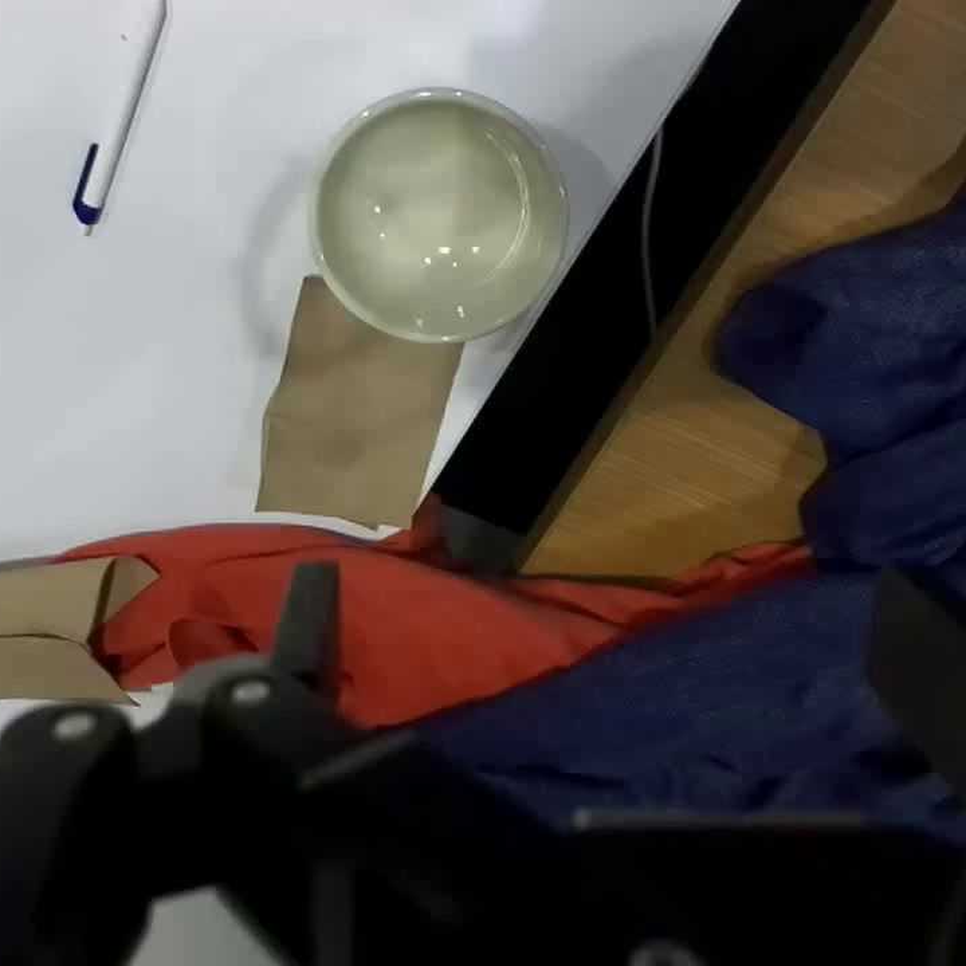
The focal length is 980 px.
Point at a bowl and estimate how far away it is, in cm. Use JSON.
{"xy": [442, 203], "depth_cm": 54.7}
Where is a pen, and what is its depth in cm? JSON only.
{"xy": [108, 149], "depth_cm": 53.8}
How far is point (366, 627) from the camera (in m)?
0.663
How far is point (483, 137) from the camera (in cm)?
51.9
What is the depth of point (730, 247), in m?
0.571
